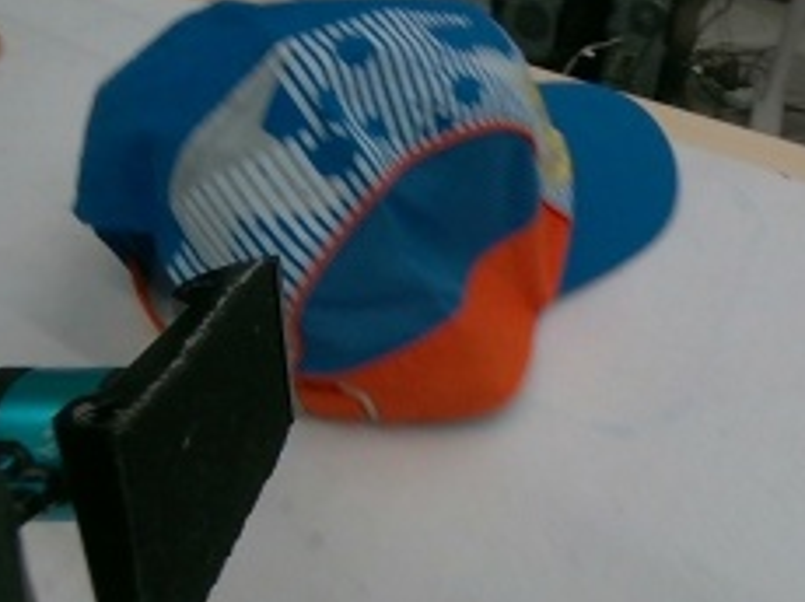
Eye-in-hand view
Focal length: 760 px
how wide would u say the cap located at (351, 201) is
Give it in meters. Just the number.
0.166
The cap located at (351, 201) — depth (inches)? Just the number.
8.0
